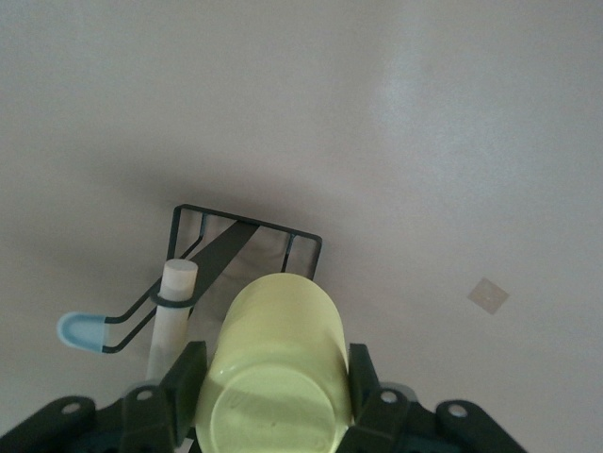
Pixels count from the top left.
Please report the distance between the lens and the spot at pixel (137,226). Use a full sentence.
Judging by eye, the spot at pixel (137,226) is 33.0 centimetres from the camera.
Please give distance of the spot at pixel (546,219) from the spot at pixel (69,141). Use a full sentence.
Going straight from the spot at pixel (546,219) to the spot at pixel (69,141) covers 42.0 centimetres.
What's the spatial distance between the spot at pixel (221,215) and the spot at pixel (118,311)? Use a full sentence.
Between the spot at pixel (221,215) and the spot at pixel (118,311), the distance is 14.3 centimetres.
